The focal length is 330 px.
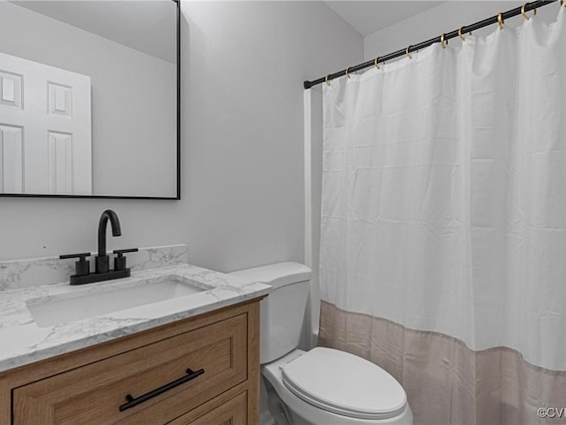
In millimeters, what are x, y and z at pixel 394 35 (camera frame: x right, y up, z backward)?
(754, 1199, -2224)

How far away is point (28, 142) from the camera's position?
3.24ft

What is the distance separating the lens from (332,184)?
1870mm

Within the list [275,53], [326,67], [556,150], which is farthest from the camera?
[326,67]

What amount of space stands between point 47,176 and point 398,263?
147 centimetres

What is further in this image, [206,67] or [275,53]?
[275,53]

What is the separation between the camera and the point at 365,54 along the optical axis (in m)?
2.40

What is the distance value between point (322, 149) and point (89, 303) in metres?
1.43

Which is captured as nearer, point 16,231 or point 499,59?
point 16,231

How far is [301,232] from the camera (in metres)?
1.96

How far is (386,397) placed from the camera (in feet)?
3.96

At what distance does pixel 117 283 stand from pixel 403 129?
4.53ft

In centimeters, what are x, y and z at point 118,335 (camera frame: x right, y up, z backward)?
(-34, -26, -68)

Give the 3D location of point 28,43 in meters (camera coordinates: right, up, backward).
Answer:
(-0.77, 0.51, -0.99)

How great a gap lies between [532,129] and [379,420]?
121 cm

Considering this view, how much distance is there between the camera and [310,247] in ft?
6.45

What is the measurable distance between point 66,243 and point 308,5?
181 cm

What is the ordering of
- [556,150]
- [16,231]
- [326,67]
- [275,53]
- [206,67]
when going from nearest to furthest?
[16,231] < [556,150] < [206,67] < [275,53] < [326,67]

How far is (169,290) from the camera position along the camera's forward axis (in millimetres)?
1169

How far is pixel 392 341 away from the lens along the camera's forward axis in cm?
163

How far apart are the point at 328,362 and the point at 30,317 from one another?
1139mm

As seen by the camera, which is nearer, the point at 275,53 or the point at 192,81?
the point at 192,81

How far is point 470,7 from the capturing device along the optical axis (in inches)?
74.5
